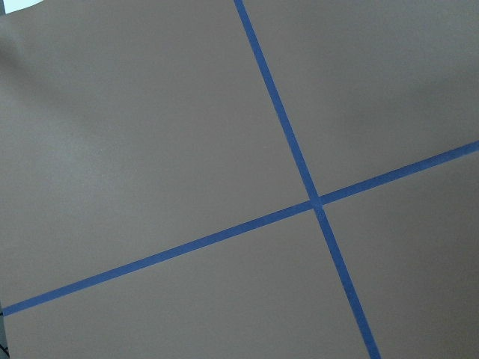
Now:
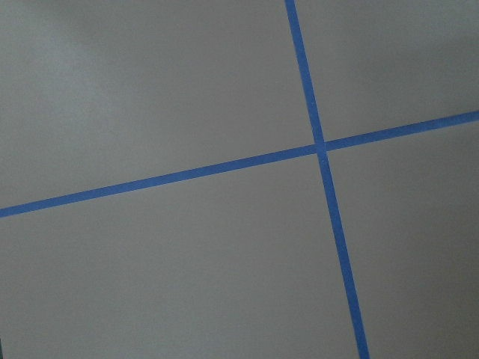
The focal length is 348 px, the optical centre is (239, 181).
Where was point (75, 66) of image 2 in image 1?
[78, 158]
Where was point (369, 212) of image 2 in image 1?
[374, 259]
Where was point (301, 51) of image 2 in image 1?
[284, 116]
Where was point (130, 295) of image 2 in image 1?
out of view
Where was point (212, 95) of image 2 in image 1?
[207, 167]
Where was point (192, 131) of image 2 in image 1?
[192, 203]
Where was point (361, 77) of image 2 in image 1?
[343, 132]
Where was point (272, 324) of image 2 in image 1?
out of view
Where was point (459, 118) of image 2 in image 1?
[443, 157]
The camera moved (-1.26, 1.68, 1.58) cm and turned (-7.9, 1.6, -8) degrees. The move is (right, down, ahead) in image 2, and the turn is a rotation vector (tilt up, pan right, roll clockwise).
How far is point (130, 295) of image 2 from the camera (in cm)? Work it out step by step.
Same point in image 1: out of view, so can't triangulate
Depth ≈ 38.5 cm
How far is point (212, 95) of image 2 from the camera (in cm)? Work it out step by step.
Same point in image 1: (207, 167)
Lens distortion: small
Without the rotation = (207, 167) rotated by (7.9, -1.6, 8) degrees = (202, 113)
Disparity in y = 113 − 95 = 18 px
Pixels from centre = 113 − 181 = -68 px
Depth = (focal length × move down − pixels from centre × move ahead) / disparity = (348 × 1.68 − (-68) × 1.58) / 18 = (584.64 − (-107.44)) / 18 = 692.08 / 18 = 38.4 cm
